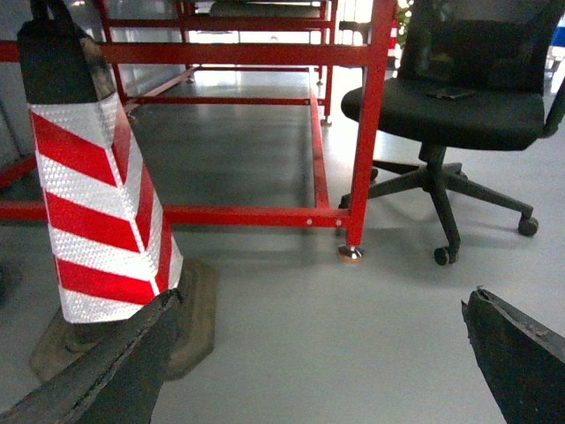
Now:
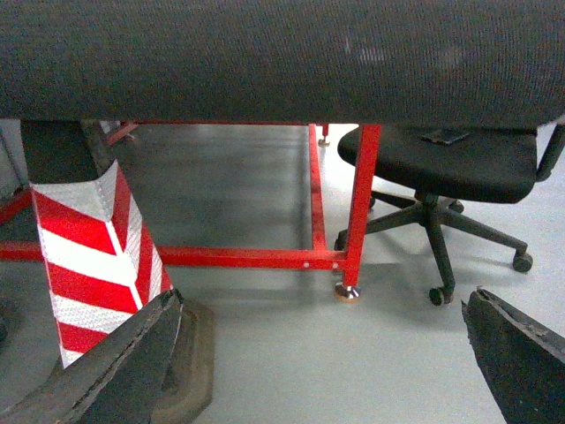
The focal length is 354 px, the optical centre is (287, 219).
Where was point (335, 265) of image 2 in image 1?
[338, 222]
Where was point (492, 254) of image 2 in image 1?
[497, 220]
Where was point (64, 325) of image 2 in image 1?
[62, 262]
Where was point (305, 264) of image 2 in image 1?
[309, 221]
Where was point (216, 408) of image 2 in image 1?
[217, 356]
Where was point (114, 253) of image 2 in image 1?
[114, 183]
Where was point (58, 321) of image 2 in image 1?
[57, 257]
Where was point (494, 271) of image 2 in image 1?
[500, 235]
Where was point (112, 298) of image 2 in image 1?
[112, 233]
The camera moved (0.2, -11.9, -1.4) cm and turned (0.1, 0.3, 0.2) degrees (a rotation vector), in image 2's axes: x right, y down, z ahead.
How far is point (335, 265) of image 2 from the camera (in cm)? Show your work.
Same point in image 1: (338, 222)
Lens distortion: small
Without the rotation = (338, 222) rotated by (-0.1, -0.3, -0.2) degrees = (336, 222)
Parallax in y = 222 - 265 = -43 px
Pixels from centre = 222 - 219 = 3 px
Depth = (focal length * move down - pixels from centre * move ahead) / parallax = (354 * (-11.9) - 3 * (-1.4)) / (-43) = (-4212.6 - (-4.2)) / (-43) = -4208.4 / (-43) = 97.9 cm
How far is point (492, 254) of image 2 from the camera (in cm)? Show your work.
Same point in image 1: (497, 220)
Lens distortion: small
Without the rotation = (497, 220) rotated by (-0.1, -0.3, -0.2) degrees = (495, 220)
Parallax in y = 220 - 254 = -34 px
Pixels from centre = 220 - 219 = 1 px
Depth = (focal length * move down - pixels from centre * move ahead) / parallax = (354 * (-11.9) - 1 * (-1.4)) / (-34) = (-4212.6 - (-1.4)) / (-34) = -4211.2 / (-34) = 123.9 cm
